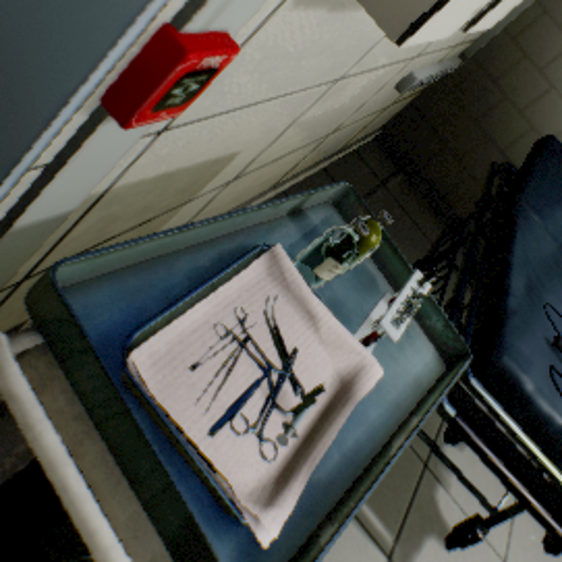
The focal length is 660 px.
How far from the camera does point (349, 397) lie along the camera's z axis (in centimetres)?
125

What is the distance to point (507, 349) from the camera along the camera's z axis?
1912 millimetres

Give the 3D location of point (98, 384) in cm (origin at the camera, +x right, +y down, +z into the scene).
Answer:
(-22, 12, 91)

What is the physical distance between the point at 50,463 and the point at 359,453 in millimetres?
602

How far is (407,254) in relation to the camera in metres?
3.73

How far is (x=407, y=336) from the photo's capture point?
1.58 m

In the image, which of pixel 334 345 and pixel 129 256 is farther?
pixel 334 345

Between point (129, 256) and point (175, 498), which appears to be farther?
point (129, 256)

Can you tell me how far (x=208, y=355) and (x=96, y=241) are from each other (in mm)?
574

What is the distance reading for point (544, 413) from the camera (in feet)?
6.25

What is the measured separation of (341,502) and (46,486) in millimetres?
533

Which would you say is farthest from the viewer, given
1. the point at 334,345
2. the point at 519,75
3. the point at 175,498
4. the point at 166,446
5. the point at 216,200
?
the point at 519,75

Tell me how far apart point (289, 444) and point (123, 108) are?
597mm

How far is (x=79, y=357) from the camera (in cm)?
92

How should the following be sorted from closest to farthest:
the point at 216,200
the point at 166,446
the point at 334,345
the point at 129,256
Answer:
1. the point at 166,446
2. the point at 129,256
3. the point at 334,345
4. the point at 216,200

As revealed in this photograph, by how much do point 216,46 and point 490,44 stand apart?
3455 mm

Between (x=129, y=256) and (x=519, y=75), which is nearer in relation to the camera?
(x=129, y=256)

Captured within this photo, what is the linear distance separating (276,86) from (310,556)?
0.89 metres

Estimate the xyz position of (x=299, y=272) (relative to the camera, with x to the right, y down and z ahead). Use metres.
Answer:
(0.04, -0.02, 1.36)

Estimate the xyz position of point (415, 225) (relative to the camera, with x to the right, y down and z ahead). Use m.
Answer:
(0.84, -0.36, 4.01)

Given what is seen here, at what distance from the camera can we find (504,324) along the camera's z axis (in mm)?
2003

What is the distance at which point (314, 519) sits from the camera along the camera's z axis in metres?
1.11

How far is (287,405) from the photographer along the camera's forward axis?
1175 mm
